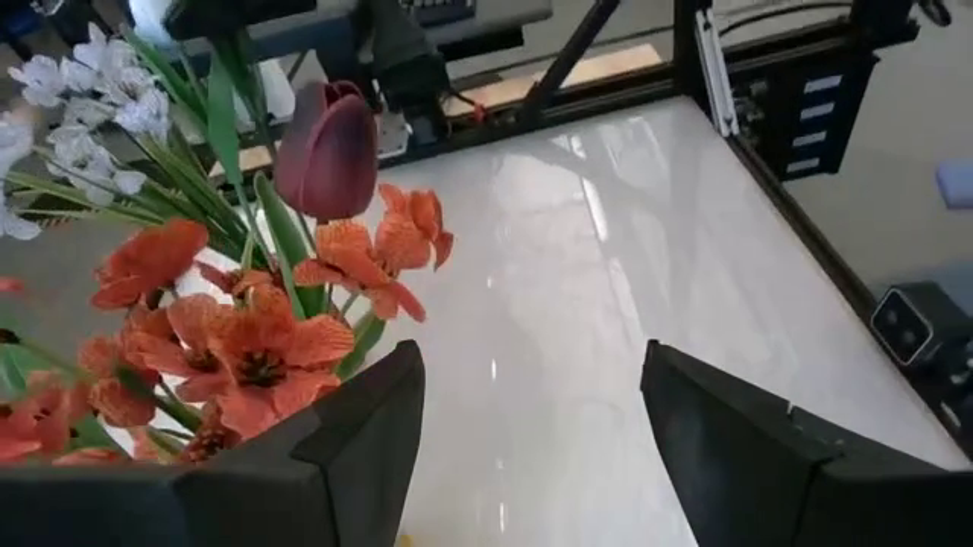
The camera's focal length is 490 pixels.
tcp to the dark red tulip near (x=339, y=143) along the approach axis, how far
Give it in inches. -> roughly 2.3 in
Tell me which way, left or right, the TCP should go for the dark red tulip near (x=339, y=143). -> left
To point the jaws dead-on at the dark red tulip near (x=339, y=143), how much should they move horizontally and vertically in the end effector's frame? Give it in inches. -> left by 2.2 in, up by 1.7 in
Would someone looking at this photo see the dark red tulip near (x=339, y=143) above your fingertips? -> yes
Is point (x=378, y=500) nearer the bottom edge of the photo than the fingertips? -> yes
